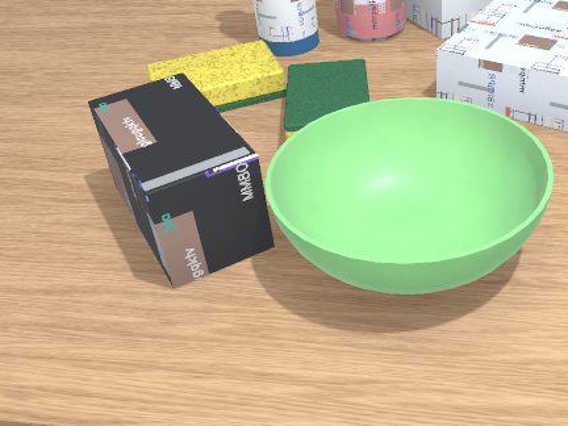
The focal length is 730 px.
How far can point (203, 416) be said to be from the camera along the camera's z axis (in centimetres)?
38.2

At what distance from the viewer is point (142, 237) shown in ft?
1.663

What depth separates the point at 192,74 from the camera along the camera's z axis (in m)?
0.636

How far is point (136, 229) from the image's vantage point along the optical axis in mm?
515

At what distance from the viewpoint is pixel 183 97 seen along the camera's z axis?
1.645ft

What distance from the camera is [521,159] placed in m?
0.449

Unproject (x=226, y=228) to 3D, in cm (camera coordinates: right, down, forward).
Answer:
(-3.4, 0.9, 45.4)

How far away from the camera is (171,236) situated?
439 mm

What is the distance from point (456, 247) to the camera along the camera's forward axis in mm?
449

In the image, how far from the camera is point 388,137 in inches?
19.81
